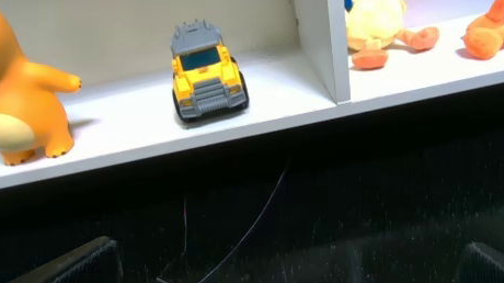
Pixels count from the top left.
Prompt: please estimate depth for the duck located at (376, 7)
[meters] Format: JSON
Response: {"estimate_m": 0.337}

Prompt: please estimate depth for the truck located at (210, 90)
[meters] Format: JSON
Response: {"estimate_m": 0.286}

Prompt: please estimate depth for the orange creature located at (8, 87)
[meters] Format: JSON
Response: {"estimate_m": 0.272}

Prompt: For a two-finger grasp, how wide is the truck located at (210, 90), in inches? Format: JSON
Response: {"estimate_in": 2.1}

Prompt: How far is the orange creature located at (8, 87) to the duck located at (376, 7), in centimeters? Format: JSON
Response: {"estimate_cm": 32.4}

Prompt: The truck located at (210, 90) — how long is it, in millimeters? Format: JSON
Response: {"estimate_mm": 79}

